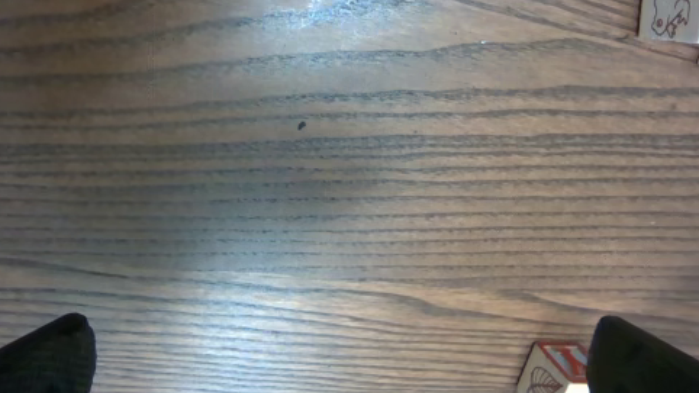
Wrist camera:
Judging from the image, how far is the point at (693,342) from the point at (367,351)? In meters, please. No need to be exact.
0.20 meters

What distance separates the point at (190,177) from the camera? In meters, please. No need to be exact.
0.17 meters

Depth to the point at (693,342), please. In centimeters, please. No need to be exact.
29 centimeters

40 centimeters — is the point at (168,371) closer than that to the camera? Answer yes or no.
yes

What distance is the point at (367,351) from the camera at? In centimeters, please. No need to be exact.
23 centimeters

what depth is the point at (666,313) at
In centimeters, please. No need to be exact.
27 centimeters

